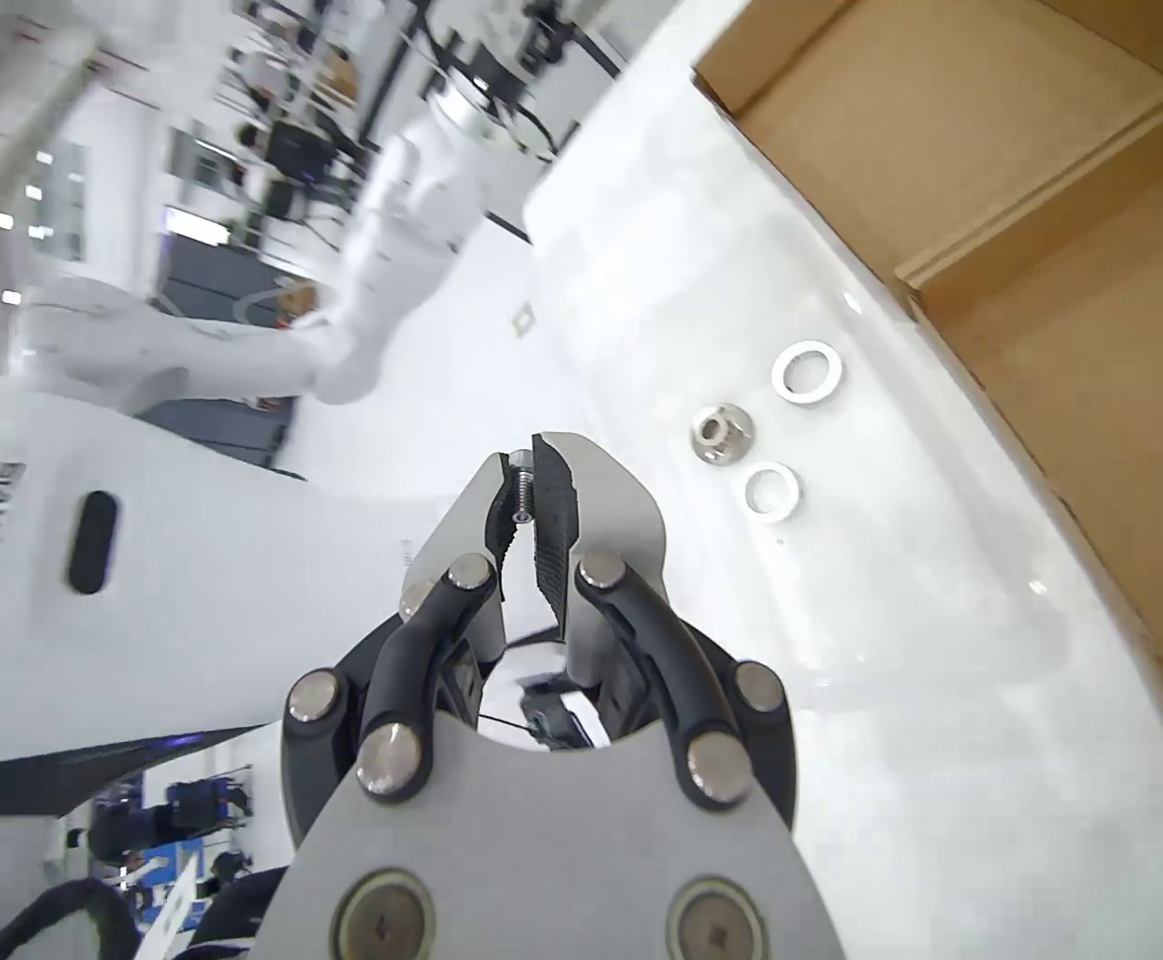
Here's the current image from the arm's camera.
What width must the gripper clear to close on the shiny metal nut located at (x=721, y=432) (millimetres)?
About 54 mm.

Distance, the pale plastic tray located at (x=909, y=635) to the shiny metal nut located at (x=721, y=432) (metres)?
About 0.195 m.

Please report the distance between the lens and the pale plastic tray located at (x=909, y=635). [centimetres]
About 26.9 cm.

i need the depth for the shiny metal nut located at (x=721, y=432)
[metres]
About 0.371 m.

